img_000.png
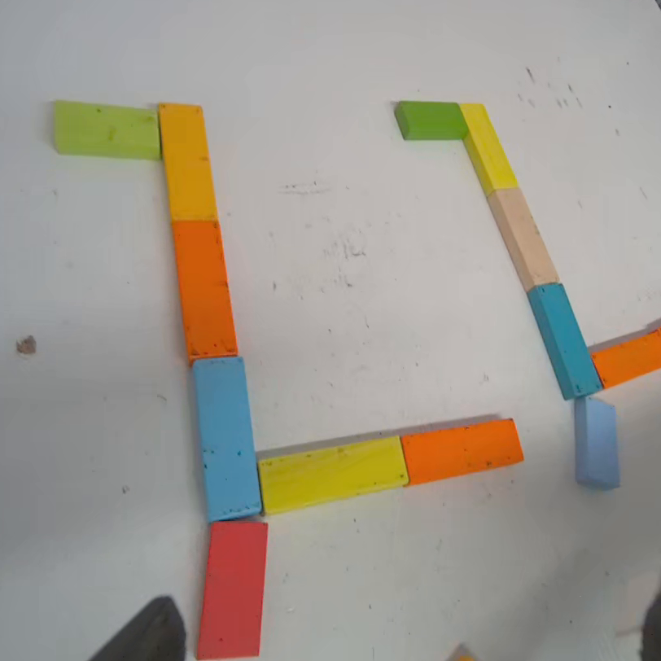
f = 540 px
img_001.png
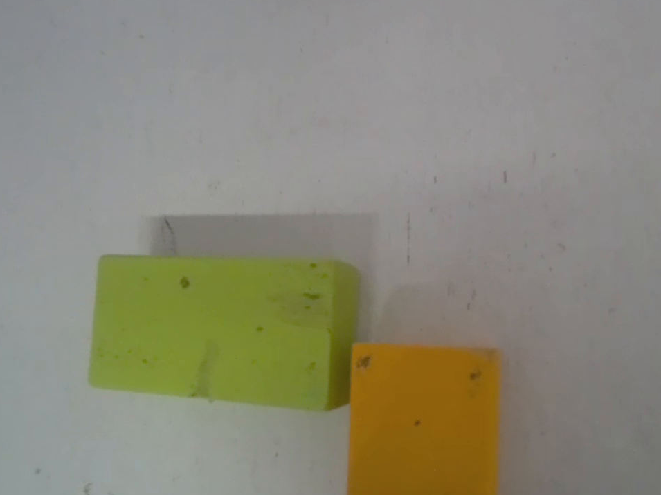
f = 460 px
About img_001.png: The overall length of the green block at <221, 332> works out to fifty-eight millimetres.
